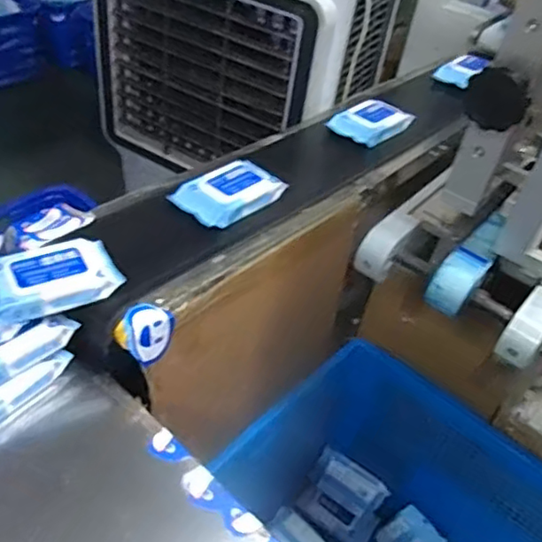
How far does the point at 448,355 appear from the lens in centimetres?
128.0

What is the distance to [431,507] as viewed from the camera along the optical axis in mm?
1354

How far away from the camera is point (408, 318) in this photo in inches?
52.48

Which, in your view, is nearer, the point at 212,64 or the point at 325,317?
the point at 325,317

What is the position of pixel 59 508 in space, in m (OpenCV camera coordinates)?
(-0.241, 0.270, 0.673)

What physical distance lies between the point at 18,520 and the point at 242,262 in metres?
0.451

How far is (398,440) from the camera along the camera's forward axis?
137.3 centimetres

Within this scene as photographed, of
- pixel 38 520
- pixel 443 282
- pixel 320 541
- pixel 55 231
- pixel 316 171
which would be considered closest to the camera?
pixel 38 520

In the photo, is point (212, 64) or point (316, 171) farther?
point (212, 64)

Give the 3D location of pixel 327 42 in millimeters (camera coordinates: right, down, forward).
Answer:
(114, -471, 1221)

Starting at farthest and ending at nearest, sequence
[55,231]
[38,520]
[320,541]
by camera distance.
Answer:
[320,541], [55,231], [38,520]

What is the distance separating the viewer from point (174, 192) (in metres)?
0.975

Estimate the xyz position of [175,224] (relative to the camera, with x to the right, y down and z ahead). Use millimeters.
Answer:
(-153, -75, 939)

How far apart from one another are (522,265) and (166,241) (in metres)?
0.507

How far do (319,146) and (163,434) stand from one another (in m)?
0.721

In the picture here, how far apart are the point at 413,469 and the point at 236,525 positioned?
0.771 meters

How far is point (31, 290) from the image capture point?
0.744 metres

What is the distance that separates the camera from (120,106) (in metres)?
1.619

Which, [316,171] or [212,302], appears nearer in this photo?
[212,302]

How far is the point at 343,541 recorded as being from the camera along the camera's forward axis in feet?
4.611

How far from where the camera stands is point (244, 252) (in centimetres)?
91.5

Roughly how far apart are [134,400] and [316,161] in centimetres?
64.8

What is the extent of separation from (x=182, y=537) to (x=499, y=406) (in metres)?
0.841
